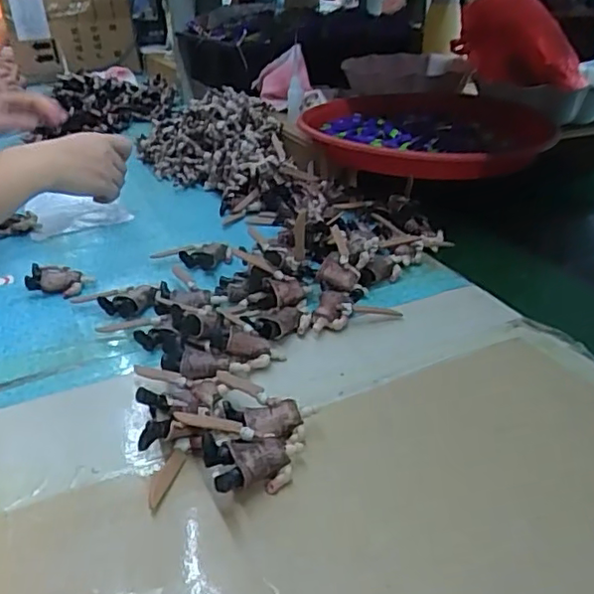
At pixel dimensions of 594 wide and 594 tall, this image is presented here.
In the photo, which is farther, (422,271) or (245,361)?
(422,271)

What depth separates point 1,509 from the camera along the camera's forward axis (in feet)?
1.12

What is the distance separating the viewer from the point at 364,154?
0.61m

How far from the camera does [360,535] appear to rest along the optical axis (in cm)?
31.6

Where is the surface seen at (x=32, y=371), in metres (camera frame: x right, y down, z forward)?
(-0.202, 0.057, 0.456)

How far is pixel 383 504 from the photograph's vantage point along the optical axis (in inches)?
13.13

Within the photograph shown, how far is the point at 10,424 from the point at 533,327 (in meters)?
0.39

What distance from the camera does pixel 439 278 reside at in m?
0.55

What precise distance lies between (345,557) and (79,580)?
13.3 cm

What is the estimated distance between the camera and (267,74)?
0.88 metres

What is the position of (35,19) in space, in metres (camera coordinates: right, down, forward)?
(-0.672, -0.713, 1.537)

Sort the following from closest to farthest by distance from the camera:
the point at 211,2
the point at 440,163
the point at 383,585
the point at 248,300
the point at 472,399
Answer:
the point at 383,585 < the point at 472,399 < the point at 248,300 < the point at 440,163 < the point at 211,2

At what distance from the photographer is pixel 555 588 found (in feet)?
0.94

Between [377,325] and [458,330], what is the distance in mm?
64

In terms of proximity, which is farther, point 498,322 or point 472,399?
point 498,322

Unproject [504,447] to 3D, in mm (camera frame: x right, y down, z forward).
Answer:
(128, 93, 369)

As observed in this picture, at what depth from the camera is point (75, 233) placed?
676mm

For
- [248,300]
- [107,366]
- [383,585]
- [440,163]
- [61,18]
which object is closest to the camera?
[383,585]

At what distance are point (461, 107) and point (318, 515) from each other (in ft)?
1.95

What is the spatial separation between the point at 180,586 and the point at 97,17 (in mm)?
1563

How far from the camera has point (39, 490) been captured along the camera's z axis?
13.84 inches

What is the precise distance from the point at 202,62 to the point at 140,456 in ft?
2.88

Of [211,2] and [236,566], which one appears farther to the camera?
[211,2]
